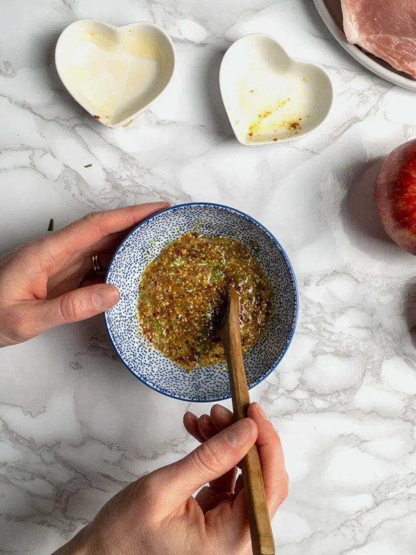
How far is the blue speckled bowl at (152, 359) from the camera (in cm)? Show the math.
Edges: (201, 202), (201, 402)
Real size ≈ 14.0 cm
Size in pixels = 402 - 202 = 200 px
Focal length ≈ 560 px
Depth = focal length × real size / size in pixels = 560 × 14.0 / 200 = 39.2 cm
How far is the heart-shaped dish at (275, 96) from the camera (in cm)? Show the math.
Edges: (219, 89), (332, 89)
Real size ≈ 8.3 cm
Size in pixels = 332 - 219 = 113 px
Depth = focal length × real size / size in pixels = 560 × 8.3 / 113 = 41.1 cm
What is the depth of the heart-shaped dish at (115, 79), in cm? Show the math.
Edges: (54, 61), (175, 61)
Real size ≈ 8.7 cm
Size in pixels = 175 - 54 = 121 px
Depth = focal length × real size / size in pixels = 560 × 8.7 / 121 = 40.3 cm
